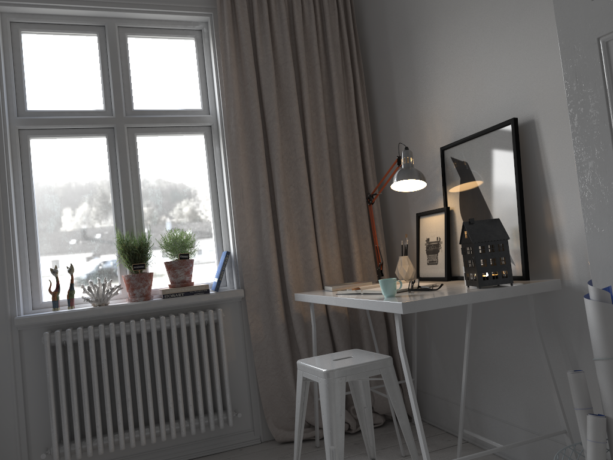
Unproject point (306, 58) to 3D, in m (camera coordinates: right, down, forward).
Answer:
(0.00, -0.98, 3.06)

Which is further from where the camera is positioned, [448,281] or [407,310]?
[448,281]

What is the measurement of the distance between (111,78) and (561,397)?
2595 millimetres

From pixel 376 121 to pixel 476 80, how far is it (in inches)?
36.5

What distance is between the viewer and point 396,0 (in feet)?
9.24

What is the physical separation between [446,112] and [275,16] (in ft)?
3.84

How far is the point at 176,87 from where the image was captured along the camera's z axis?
2.99m

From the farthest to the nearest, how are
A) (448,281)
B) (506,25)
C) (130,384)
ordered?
(130,384)
(448,281)
(506,25)

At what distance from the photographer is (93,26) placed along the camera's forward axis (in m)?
2.85

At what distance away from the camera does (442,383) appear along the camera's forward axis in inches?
107

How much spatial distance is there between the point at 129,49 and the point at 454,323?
88.7 inches

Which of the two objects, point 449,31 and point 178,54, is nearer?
point 449,31

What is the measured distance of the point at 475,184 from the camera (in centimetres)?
224

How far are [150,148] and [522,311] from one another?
80.5 inches

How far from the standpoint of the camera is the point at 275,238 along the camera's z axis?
284cm

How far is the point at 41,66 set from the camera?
2.77m

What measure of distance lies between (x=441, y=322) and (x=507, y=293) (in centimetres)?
91

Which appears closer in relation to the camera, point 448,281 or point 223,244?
point 448,281

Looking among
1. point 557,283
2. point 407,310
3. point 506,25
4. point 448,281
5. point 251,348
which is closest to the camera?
point 407,310

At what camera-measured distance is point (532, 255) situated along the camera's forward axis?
6.72 feet

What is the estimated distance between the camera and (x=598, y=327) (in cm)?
147

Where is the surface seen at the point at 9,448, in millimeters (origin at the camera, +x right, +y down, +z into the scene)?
(-1366, 1014, 2445)

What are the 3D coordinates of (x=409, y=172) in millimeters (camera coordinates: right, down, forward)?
(462, -252, 2390)
